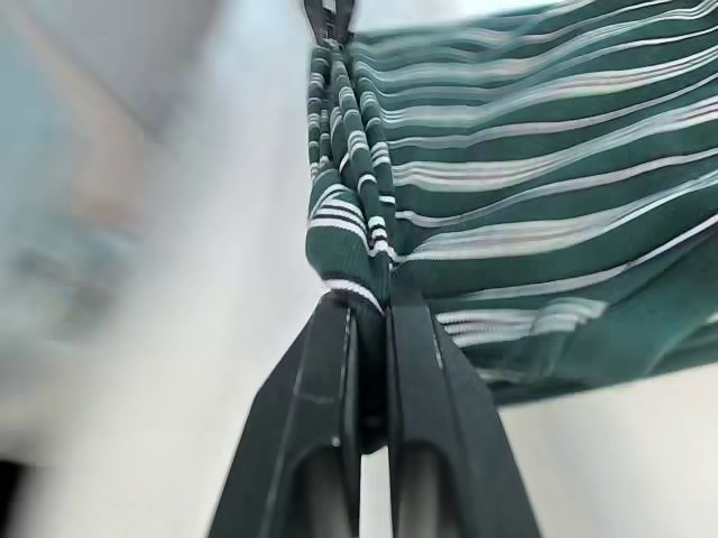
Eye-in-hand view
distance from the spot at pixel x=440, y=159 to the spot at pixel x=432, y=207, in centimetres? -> Around 2.7 centimetres, point to point.
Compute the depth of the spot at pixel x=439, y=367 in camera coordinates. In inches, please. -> Somewhere near 2.4 inches.
